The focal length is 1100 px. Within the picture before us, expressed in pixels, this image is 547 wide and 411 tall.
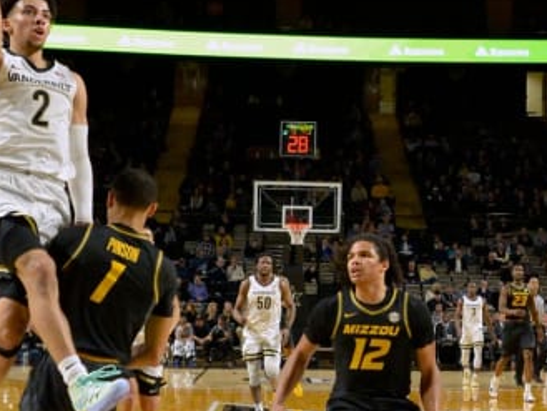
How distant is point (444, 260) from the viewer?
27381mm

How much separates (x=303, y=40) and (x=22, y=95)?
28.3 meters

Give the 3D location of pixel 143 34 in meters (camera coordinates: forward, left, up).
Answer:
(32.28, 3.81, 5.04)

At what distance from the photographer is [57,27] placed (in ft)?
105

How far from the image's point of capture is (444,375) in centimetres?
2135

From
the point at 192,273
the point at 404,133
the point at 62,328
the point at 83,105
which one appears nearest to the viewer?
the point at 62,328

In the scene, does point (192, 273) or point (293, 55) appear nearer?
point (192, 273)

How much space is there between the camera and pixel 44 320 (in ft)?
14.1

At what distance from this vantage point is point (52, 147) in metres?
4.86

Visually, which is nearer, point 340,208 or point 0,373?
point 0,373

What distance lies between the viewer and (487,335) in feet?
74.1

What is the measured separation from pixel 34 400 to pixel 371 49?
29.2 m

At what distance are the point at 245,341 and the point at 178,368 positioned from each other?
8.50 meters

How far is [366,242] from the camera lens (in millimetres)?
6015

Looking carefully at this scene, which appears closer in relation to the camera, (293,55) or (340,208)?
(340,208)

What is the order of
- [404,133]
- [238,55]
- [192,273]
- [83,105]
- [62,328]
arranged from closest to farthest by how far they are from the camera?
[62,328], [83,105], [192,273], [238,55], [404,133]

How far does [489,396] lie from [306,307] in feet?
25.5

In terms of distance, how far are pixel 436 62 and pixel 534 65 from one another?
2.92 meters

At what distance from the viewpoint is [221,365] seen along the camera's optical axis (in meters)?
22.7

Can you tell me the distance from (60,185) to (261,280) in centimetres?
852

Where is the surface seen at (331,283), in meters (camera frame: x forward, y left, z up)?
(26.00, -1.37, -1.83)

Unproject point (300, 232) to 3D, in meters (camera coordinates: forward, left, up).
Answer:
(24.25, -0.59, -0.58)

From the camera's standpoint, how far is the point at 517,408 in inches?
582
